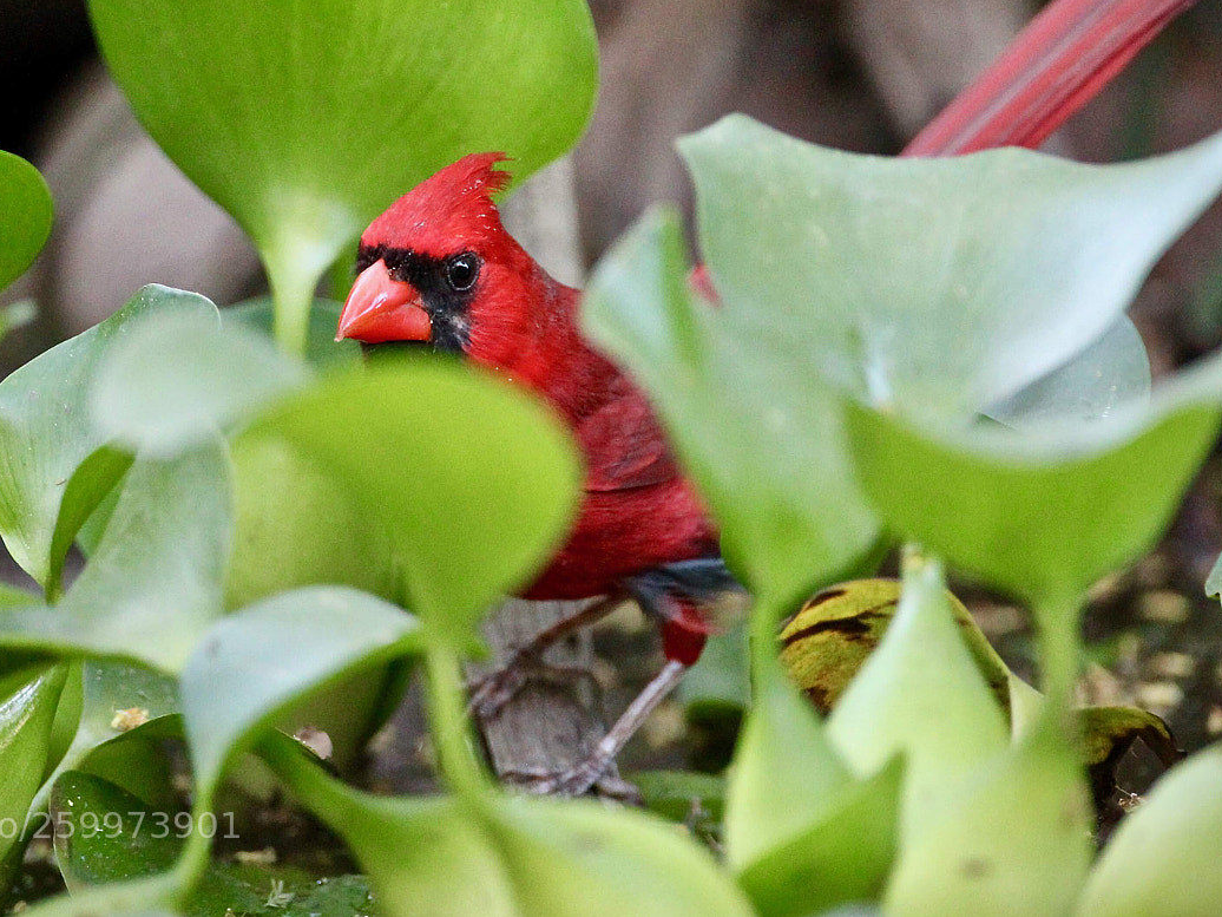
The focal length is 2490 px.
depth to the green leaf seen at x=935, y=255:
41 cm
